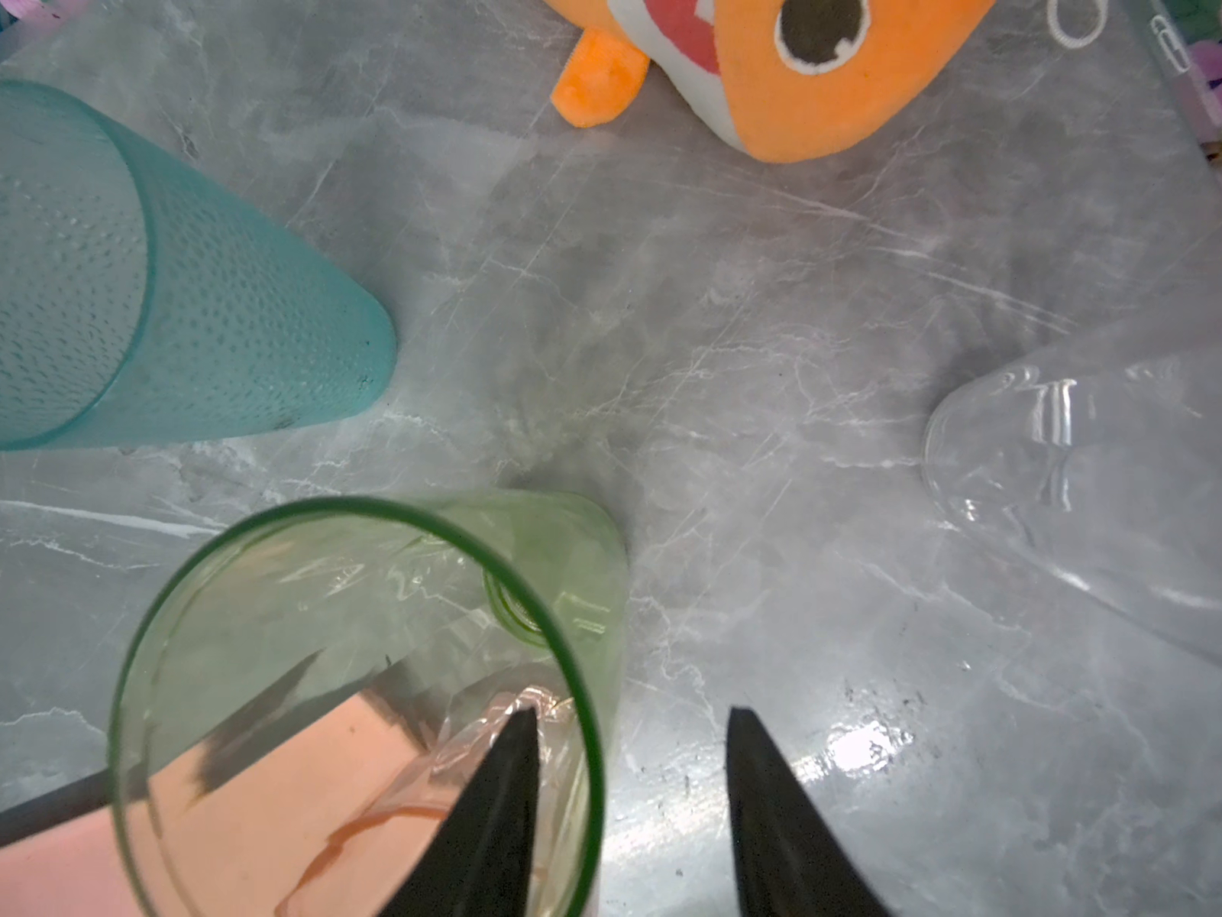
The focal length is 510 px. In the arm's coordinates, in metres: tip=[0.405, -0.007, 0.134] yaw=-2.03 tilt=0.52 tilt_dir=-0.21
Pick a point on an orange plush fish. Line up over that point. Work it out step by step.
Orange plush fish: pixel (775, 64)
Spot straight below the gripper: (622, 740)
Gap right in the picture ≈ 0.036 m
Gap up in the picture ≈ 0.158 m
Picture right, in the arm's axes = (cos(yaw), sin(yaw)) = (cos(-2.03), sin(-2.03)) = (-0.443, -0.896)
Picture up, in the arm's axes = (-sin(yaw), cos(yaw)) = (0.896, -0.443)
Move = gap right * picture right + gap up * picture up = 0.036 * (-0.443, -0.896) + 0.158 * (0.896, -0.443) = (0.126, -0.102) m
Target = tip + move = (0.405, -0.007) + (0.126, -0.102) = (0.531, -0.109) m
Length of the move = sqrt(0.126^2 + (-0.102)^2) = 0.162 m
Lined up before moving (within 0.02 m)? 0.162 >= 0.02, so no
